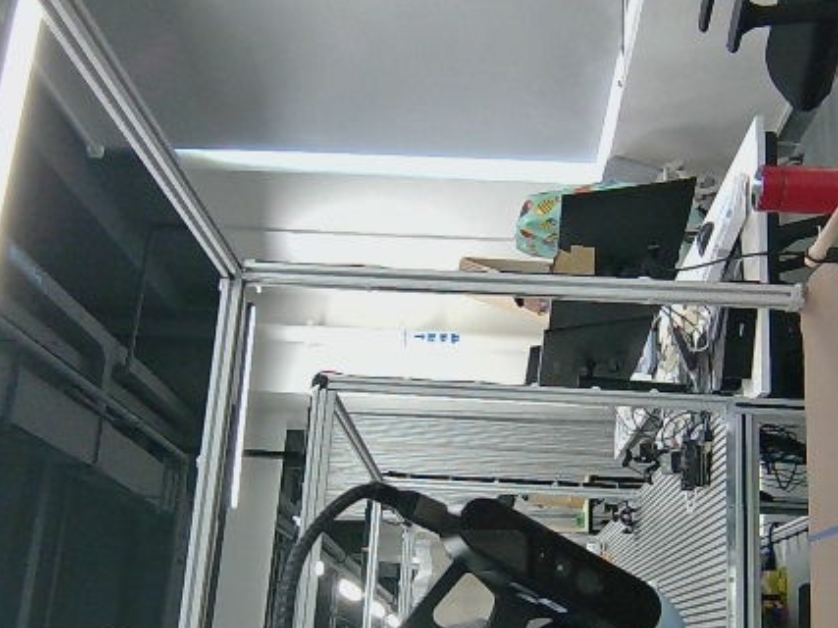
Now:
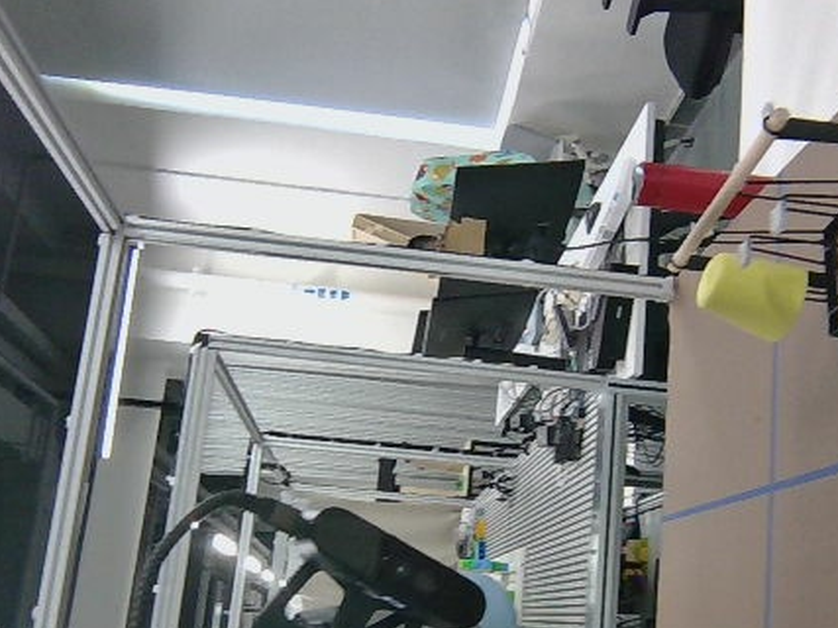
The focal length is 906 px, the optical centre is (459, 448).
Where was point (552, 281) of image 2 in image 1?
[671, 297]
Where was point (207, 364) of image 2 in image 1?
[326, 406]
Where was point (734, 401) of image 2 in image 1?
out of view
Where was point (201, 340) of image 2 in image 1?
[319, 382]
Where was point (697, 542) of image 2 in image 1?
out of view
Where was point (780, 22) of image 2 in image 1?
out of view
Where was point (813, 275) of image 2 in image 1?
out of view
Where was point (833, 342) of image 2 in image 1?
out of view
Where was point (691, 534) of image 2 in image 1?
out of view
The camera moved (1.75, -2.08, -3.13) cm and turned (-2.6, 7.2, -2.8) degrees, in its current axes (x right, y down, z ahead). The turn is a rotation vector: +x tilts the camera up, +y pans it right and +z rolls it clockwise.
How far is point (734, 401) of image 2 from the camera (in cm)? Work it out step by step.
Match in image 1: out of view, so can't triangulate
Estimated depth ≈ 120.7 cm
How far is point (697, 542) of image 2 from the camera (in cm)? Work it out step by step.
Match in image 1: out of view, so can't triangulate
Estimated depth ≈ 130.3 cm
